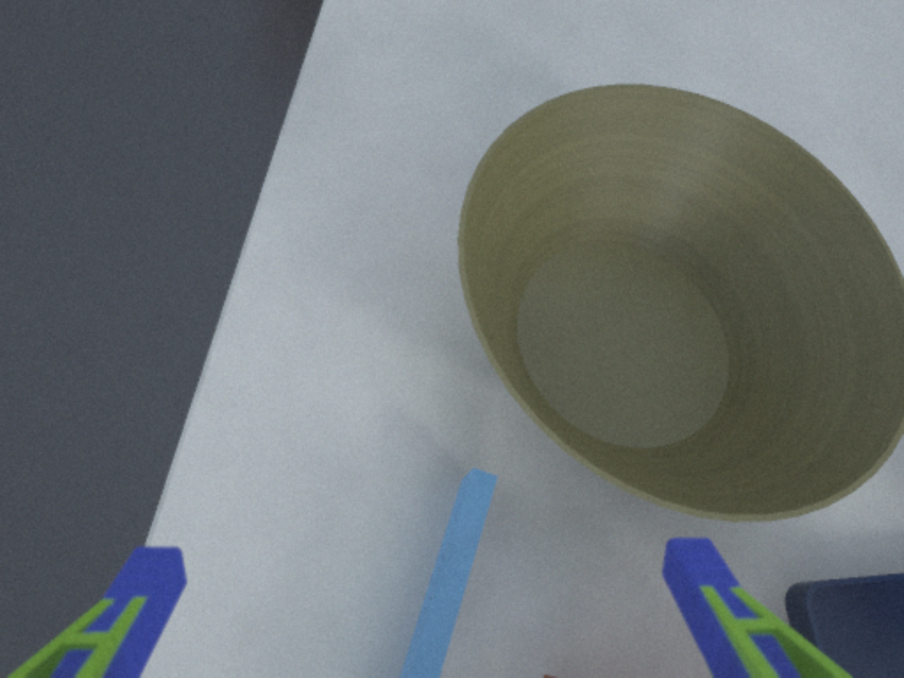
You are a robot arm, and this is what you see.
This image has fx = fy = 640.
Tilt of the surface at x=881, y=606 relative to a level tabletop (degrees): 0°
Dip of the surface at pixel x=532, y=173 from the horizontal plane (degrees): 60°
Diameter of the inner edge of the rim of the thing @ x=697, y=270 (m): 0.158 m
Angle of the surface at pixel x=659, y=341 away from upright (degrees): 90°
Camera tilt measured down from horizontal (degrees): 64°
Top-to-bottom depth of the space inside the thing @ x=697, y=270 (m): 0.056 m
